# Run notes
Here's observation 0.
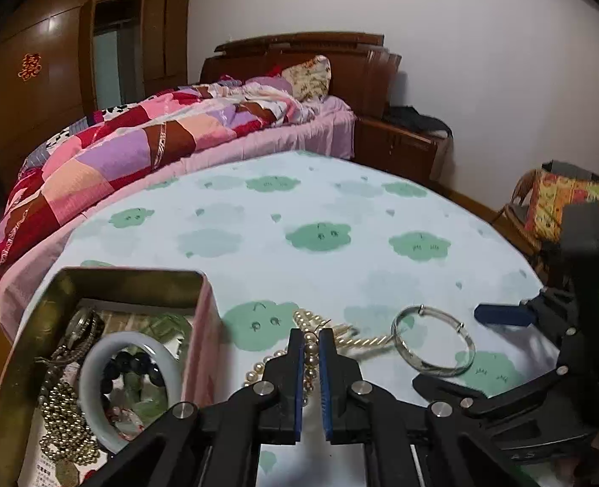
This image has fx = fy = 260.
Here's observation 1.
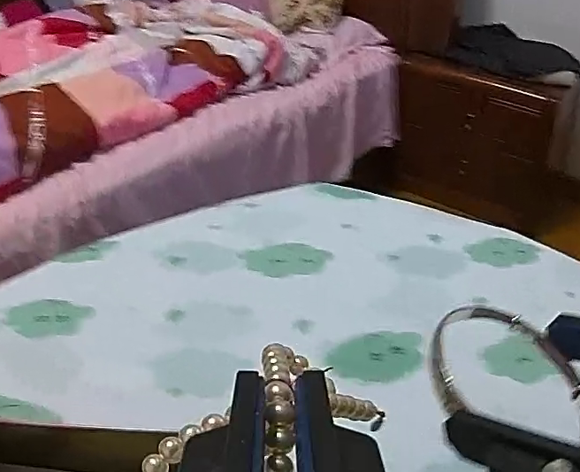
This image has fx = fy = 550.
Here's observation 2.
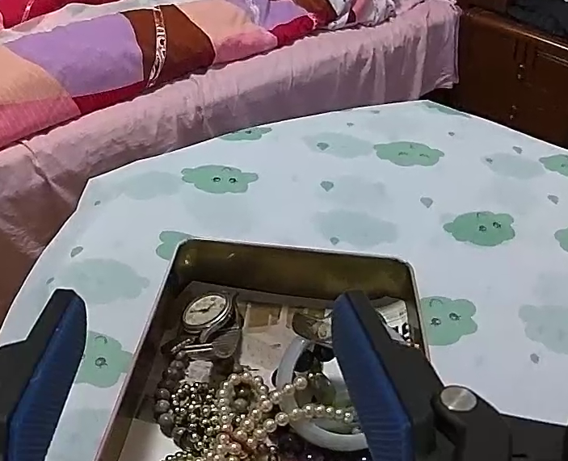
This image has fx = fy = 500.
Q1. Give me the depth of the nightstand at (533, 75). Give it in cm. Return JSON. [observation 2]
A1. {"result_cm": 146.8}

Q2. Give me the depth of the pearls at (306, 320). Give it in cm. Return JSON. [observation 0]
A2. {"result_cm": 14.9}

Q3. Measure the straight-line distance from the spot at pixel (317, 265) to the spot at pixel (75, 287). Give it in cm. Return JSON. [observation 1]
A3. {"result_cm": 18.9}

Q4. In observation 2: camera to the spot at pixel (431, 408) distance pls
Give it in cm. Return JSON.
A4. {"result_cm": 8.2}

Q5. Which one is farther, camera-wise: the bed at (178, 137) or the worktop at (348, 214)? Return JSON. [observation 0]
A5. {"result": "bed"}

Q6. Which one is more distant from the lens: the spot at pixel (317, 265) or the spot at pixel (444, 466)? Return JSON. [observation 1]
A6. {"result": "spot at pixel (317, 265)"}

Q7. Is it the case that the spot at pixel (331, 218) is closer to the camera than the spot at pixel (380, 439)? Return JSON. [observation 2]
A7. {"result": false}

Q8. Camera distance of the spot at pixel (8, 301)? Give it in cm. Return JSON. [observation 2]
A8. {"result_cm": 79.5}

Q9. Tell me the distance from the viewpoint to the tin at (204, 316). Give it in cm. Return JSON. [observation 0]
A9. {"result_cm": 13.7}

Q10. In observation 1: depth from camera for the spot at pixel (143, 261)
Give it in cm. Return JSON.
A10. {"result_cm": 42.6}

